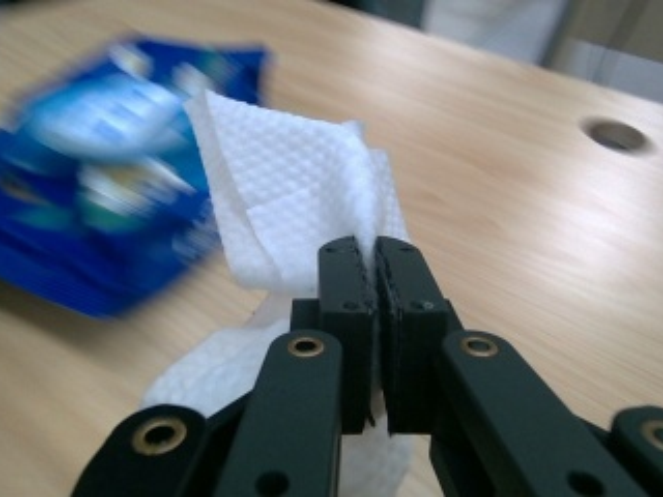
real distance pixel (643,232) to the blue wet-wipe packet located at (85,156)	32.3 centimetres
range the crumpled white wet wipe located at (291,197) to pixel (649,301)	21.6 centimetres
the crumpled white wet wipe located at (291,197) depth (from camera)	13.4 centimetres
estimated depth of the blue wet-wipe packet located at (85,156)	22.4 centimetres
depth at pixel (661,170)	32.7 centimetres
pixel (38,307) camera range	21.4 centimetres
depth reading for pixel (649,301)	24.1 centimetres
